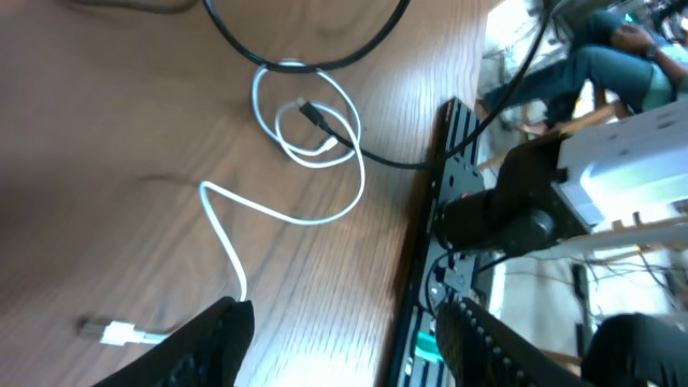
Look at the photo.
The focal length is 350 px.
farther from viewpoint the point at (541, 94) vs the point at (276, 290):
point at (541, 94)
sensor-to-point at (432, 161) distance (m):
0.45
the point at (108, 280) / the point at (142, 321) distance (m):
0.04
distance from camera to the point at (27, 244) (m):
0.21
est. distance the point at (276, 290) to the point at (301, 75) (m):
0.22
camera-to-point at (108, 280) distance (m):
0.23
